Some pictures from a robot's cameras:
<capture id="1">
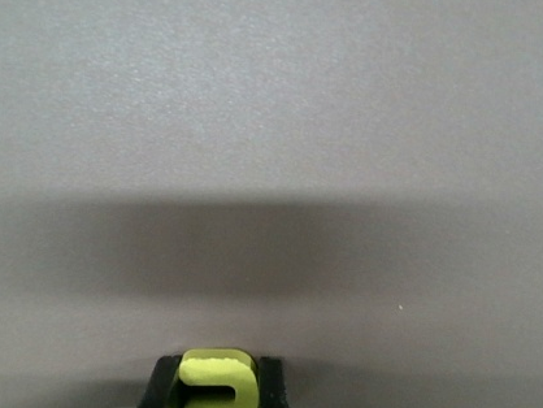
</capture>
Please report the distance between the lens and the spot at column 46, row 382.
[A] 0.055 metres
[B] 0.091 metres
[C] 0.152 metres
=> C
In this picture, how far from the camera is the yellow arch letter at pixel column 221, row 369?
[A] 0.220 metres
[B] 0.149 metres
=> B
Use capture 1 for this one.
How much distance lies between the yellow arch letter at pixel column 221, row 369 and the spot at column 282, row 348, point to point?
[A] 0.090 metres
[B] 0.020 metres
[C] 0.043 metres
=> B
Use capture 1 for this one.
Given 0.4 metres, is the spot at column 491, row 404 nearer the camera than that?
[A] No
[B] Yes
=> B
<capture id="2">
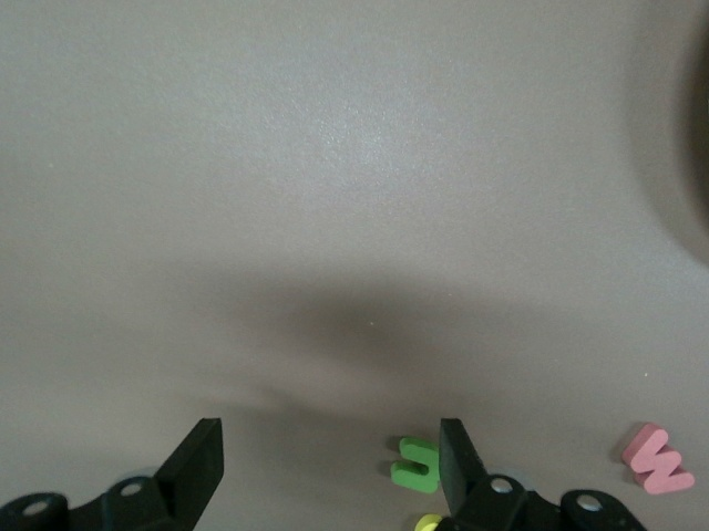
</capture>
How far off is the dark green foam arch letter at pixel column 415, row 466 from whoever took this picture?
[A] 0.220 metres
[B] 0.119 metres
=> A
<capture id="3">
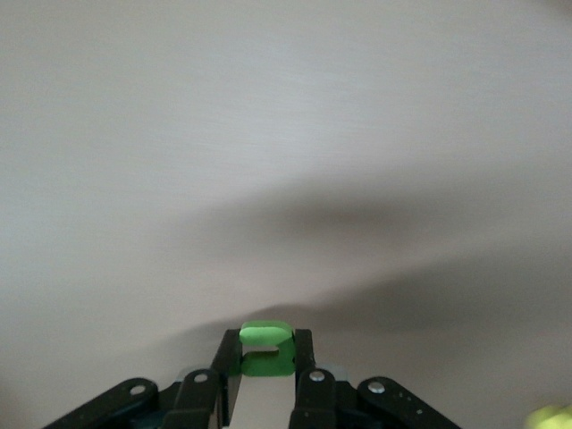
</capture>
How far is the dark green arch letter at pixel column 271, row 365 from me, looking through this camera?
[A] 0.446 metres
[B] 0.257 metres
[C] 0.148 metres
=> C
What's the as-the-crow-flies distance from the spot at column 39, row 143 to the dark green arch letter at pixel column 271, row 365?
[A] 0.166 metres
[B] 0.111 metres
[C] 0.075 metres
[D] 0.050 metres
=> A
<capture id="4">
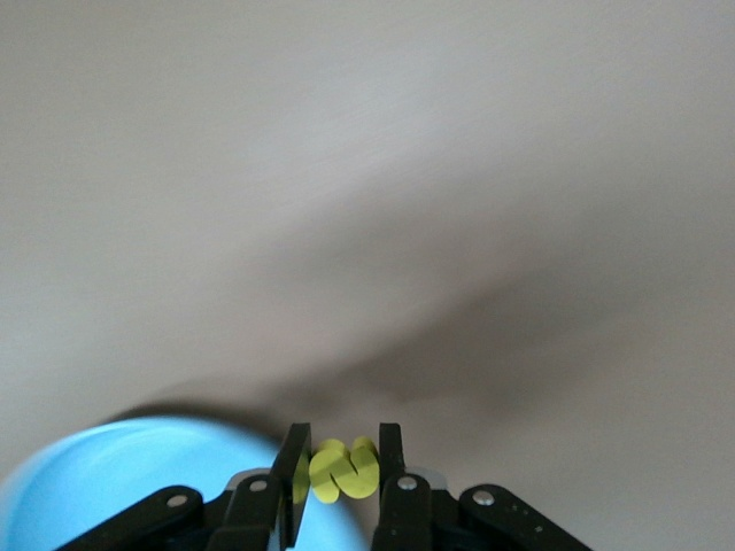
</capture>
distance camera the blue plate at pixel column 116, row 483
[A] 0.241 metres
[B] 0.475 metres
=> A
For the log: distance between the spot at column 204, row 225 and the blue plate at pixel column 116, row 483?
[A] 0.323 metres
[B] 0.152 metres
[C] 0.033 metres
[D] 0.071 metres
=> B
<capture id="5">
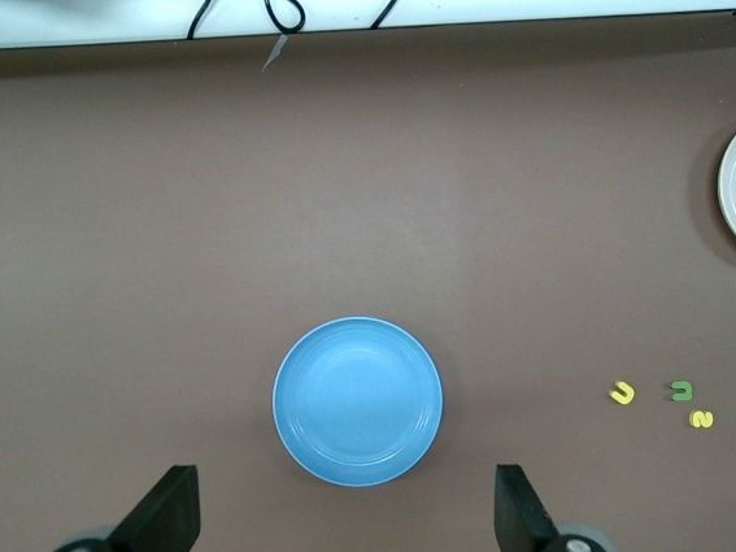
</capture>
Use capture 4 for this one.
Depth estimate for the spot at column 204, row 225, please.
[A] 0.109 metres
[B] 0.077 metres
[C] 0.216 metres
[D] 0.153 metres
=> C
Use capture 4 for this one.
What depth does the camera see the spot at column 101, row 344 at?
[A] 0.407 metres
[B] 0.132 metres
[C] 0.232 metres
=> C
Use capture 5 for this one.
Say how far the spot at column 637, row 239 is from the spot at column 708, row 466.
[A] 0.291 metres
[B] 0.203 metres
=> A
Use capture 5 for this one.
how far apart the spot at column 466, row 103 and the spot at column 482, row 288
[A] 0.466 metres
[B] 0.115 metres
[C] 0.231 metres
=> C
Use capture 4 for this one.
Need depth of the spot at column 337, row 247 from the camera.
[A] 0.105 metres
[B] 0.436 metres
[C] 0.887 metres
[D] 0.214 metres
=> D
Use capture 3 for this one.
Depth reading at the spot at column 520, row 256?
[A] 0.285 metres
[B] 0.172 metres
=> B
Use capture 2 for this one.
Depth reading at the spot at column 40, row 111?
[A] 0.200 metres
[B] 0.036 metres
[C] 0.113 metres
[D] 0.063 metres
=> A
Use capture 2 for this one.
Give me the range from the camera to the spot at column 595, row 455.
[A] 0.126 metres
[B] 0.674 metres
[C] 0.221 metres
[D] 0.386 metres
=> C
